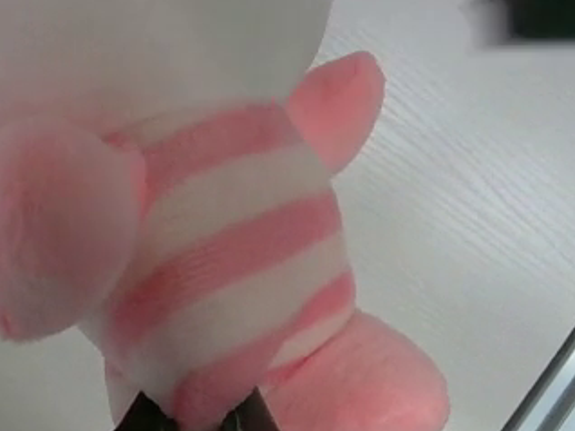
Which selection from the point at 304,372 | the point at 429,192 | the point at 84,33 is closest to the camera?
the point at 84,33

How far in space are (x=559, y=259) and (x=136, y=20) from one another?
339 mm

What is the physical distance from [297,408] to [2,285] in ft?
0.23

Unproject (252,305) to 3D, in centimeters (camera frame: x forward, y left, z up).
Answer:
(12.1, 0.6, -1.5)

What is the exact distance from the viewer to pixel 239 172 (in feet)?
0.42

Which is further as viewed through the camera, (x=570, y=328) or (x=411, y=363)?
(x=570, y=328)

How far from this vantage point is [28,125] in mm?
105

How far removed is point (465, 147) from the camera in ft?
1.32

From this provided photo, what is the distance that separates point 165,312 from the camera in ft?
0.38

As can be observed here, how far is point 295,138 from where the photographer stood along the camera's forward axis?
14.3 cm

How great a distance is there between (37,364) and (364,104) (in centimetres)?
24.1

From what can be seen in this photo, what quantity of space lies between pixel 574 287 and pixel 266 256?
1.058ft

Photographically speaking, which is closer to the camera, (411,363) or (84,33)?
(84,33)

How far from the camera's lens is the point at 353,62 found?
0.19 metres

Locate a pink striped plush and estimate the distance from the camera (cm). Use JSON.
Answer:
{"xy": [208, 225], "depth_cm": 12.1}

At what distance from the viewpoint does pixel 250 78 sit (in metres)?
0.14

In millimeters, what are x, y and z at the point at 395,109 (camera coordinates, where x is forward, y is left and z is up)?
(396, -56, 55)

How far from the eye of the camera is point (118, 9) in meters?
0.12
